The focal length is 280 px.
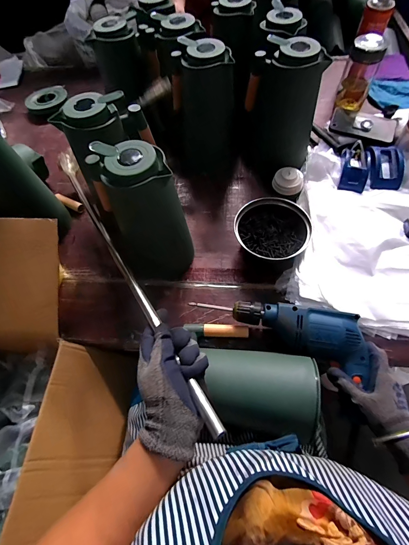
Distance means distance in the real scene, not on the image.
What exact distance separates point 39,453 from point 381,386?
531 mm

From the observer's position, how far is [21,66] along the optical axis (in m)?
1.025

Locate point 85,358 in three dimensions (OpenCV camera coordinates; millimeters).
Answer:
(-226, 163, 540)

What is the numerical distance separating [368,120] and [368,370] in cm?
62.6

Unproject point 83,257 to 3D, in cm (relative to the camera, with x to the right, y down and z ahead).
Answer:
(-26.9, -3.3, 63.2)

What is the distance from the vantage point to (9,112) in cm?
92.1

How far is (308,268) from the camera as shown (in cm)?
54.0

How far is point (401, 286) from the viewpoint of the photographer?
54.1 cm

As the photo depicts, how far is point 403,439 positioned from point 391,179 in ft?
1.794

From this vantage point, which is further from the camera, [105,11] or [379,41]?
[105,11]

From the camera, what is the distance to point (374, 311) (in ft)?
1.678

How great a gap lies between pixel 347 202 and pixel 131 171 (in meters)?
0.479

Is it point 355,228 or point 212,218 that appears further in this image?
point 212,218

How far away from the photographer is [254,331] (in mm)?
526

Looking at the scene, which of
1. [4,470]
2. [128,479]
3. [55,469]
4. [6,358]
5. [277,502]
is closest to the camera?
[277,502]

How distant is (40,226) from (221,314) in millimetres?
363

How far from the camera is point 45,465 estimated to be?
0.439 metres

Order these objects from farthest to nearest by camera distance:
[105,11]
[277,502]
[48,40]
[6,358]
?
1. [48,40]
2. [105,11]
3. [6,358]
4. [277,502]

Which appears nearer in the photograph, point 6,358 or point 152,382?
point 152,382

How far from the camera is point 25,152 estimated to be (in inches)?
26.43

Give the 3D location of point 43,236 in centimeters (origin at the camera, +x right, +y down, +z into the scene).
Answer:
(-28.2, -6.2, 49.8)

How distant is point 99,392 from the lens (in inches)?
21.31

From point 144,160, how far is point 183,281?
26.1 cm
